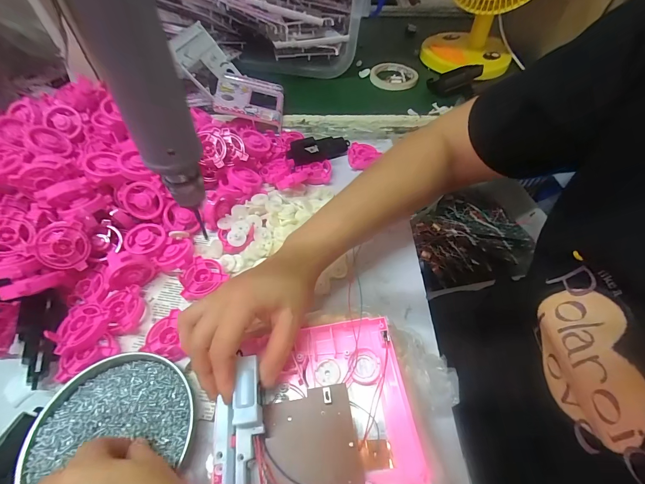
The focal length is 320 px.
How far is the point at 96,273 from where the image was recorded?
1.230 feet

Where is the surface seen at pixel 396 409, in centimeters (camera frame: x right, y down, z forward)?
(6.4, 14.4, 27.2)

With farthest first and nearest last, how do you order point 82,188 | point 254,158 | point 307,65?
1. point 307,65
2. point 254,158
3. point 82,188

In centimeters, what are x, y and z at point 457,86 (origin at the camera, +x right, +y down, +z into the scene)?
(27.5, -31.6, 64.2)

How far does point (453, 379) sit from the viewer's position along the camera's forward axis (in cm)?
28.9

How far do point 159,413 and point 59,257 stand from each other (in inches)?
8.09

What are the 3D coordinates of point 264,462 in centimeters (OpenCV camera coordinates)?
(-4.6, 17.3, 24.8)

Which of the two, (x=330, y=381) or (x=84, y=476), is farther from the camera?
(x=330, y=381)

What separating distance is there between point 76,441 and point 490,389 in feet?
1.393

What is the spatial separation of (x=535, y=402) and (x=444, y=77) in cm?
58.9

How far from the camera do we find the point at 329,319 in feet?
1.024

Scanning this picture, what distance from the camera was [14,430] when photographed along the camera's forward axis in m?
0.269

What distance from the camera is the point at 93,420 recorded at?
0.905ft

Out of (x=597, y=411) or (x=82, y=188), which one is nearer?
(x=597, y=411)

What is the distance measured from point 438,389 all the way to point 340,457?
106 mm

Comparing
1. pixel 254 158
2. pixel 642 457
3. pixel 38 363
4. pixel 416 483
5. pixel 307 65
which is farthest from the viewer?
pixel 307 65

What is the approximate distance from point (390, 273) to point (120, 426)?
311 mm

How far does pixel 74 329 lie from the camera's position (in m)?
0.320

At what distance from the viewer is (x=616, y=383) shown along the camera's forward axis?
177mm

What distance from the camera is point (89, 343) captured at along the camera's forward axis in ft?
1.046

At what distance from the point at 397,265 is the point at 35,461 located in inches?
15.24

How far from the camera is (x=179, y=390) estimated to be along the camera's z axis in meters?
0.300

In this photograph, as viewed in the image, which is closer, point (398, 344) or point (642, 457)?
point (642, 457)
